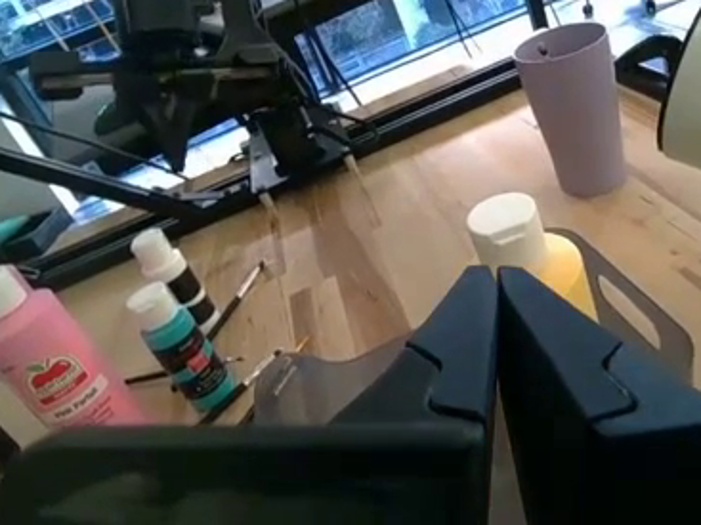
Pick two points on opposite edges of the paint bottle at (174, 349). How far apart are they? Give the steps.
Actual size: about 3.4 cm
Edges: (158, 361), (200, 332)
Size in the image = sqrt((200 - 158)^2 + (361 - 332)^2) = 51 px
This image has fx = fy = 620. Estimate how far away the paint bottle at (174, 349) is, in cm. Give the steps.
Depth = focal length * actual size / size in the image = 620 * 3.4 / 51 = 41.3 cm
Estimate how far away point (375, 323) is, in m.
0.475
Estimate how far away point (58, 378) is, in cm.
37.2
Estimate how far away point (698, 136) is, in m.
0.318
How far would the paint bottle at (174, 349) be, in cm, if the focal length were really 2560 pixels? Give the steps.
Depth = focal length * actual size / size in the image = 2560 * 3.4 / 51 = 170.7 cm
